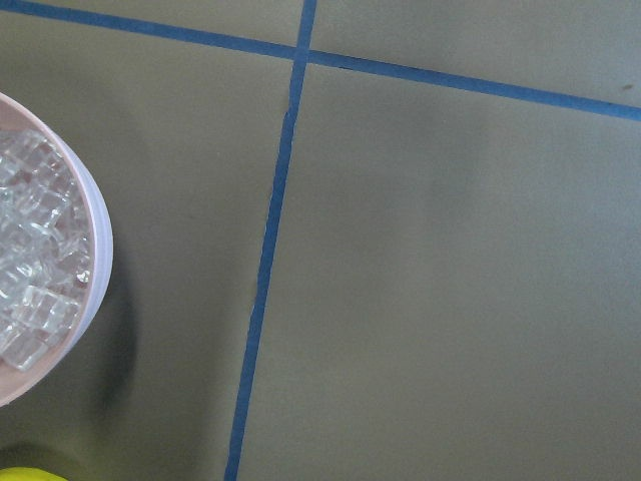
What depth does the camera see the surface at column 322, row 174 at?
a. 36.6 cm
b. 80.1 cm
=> a
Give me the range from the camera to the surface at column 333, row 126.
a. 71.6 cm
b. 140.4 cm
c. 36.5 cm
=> c
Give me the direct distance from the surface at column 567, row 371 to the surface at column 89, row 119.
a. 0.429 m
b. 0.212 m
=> a
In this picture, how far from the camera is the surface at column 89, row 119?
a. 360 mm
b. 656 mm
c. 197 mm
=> a
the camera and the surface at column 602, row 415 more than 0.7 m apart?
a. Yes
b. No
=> b
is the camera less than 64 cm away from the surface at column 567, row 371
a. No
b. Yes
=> b
